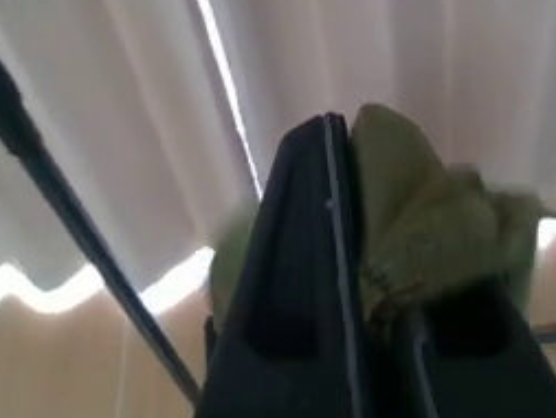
Query: Say the depth of the spot at (267, 69).
a: 86.9 cm b: 47.8 cm c: 158.0 cm d: 26.3 cm
Result: a
Query: How far into the scene is the spot at (190, 212), counting from the camera?
a: 118.5 cm b: 213.6 cm
Result: a
Query: Depth ordering question: the spot at (27, 306) in front of the spot at (25, 5) relative to the camera?
a: No b: Yes
Result: a
